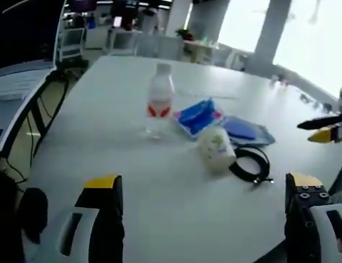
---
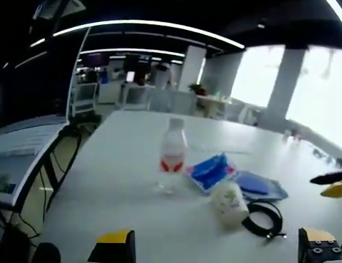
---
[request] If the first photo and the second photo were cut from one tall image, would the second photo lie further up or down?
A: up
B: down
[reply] A
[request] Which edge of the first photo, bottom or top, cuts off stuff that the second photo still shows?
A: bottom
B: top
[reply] B
